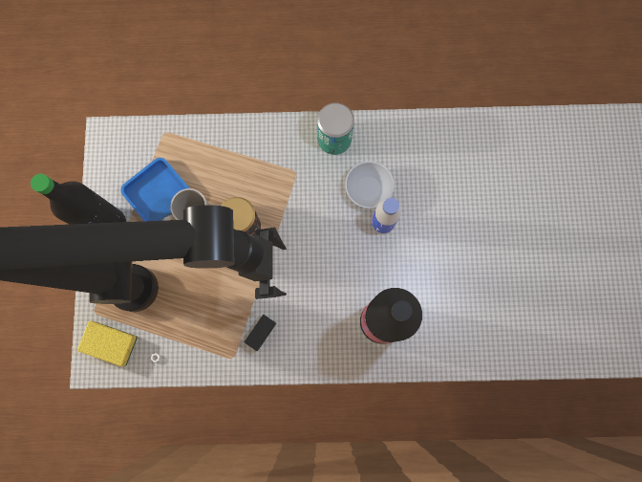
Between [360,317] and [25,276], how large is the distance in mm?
620

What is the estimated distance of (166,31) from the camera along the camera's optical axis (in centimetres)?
211.4

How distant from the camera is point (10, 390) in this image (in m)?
1.862

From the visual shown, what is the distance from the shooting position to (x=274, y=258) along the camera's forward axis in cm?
119.1

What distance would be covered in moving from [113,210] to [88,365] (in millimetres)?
320

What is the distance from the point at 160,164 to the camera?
122.9cm

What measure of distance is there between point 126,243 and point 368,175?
602mm

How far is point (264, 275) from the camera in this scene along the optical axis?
93.3cm

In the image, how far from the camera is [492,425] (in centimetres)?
183.7

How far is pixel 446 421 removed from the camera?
1840 mm

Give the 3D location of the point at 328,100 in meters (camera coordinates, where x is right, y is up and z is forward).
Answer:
(0.026, 0.508, 2.057)

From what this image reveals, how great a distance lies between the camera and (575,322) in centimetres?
116.3

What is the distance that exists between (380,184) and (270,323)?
37.6cm

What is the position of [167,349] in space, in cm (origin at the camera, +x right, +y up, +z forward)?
(-31.3, -22.1, 115.5)

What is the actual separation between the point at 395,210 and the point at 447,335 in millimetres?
294

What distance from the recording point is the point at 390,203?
105.8 cm

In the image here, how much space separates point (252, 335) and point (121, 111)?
1.276 m

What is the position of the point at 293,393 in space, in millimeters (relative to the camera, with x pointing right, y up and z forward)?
(-89, -499, 1858)
